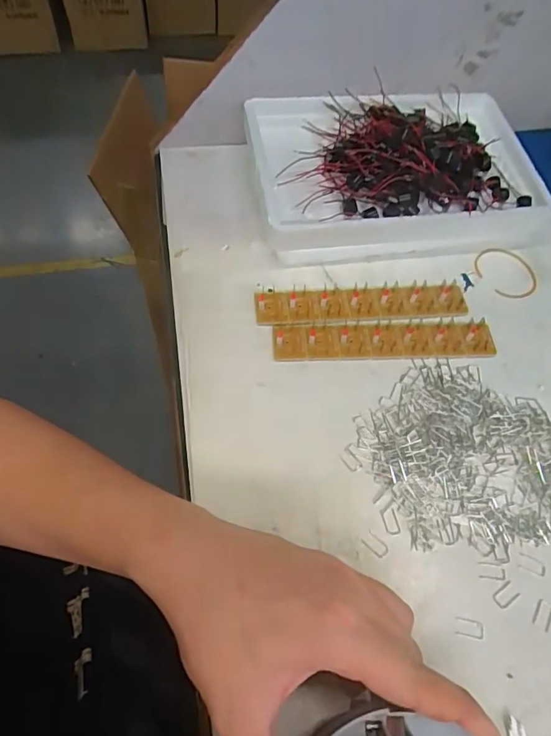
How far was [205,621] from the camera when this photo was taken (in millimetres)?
216

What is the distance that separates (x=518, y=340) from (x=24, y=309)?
4.094 feet

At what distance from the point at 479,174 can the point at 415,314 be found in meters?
0.151

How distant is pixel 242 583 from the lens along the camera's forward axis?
0.727 feet

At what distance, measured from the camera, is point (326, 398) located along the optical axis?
345 mm

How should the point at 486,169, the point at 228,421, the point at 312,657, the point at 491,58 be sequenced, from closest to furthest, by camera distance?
the point at 312,657 → the point at 228,421 → the point at 486,169 → the point at 491,58

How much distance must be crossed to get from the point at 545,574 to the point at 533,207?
0.285 m

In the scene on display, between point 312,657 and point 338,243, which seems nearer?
point 312,657

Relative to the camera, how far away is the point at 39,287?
129.9cm

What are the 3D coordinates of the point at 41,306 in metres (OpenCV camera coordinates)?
(-0.609, -0.160, 1.275)

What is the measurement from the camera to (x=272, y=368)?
35.4 cm

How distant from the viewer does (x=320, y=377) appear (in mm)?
355

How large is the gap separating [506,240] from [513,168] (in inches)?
2.52

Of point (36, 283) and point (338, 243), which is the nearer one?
point (338, 243)

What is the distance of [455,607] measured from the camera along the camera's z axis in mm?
279

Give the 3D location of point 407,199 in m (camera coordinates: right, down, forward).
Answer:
(0.105, -0.134, 0.389)

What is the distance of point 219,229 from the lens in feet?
1.391

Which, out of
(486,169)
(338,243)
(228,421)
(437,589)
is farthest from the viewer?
(486,169)

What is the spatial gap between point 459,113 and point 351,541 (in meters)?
0.407

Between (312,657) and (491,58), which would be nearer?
(312,657)

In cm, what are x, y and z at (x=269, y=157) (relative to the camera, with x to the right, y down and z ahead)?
(-0.5, -18.4, 42.8)

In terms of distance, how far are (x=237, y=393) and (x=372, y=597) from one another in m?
0.158

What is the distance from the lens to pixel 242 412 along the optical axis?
0.335m
